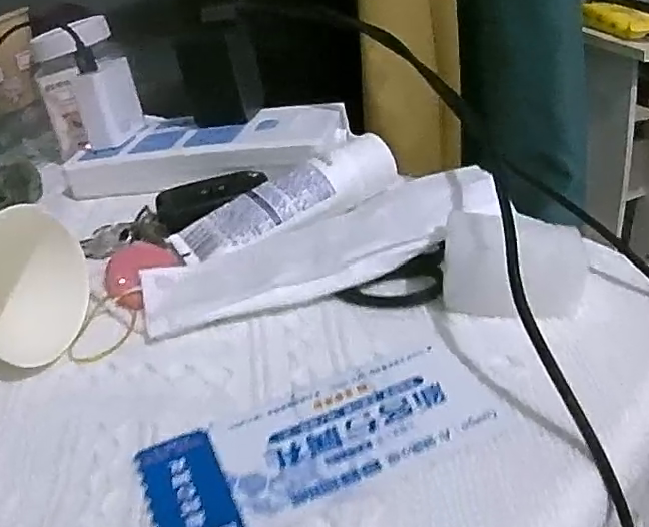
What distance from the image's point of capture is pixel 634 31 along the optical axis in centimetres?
75.5

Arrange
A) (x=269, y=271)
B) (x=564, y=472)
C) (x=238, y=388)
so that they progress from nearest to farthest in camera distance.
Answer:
(x=564, y=472) → (x=238, y=388) → (x=269, y=271)

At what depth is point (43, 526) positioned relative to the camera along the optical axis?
18.2cm

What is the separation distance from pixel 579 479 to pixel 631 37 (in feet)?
2.616

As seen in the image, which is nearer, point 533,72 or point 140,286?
point 140,286

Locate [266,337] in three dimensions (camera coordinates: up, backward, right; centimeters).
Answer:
(-3.0, -25.3, -2.4)

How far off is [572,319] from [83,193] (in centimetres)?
32.7

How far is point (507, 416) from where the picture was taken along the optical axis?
20.2 centimetres

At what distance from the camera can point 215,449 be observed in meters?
0.204

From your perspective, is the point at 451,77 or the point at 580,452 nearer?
the point at 580,452

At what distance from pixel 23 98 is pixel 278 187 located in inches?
11.43

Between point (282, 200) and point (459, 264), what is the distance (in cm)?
10.1

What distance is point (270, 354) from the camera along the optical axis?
24.4 cm

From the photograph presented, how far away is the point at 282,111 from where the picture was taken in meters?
0.414

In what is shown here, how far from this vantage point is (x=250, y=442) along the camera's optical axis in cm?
20.5

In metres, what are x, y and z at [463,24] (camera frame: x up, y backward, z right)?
(0.344, -0.816, 0.201)

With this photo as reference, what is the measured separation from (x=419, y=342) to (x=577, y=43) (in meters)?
0.679

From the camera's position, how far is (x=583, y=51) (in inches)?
29.78

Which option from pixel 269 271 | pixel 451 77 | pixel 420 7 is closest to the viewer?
pixel 269 271

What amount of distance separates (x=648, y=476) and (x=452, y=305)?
0.106 metres

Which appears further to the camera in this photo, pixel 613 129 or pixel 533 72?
pixel 613 129

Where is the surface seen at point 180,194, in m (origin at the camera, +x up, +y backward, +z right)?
(0.041, -0.350, -0.082)

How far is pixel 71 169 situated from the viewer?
0.403 metres
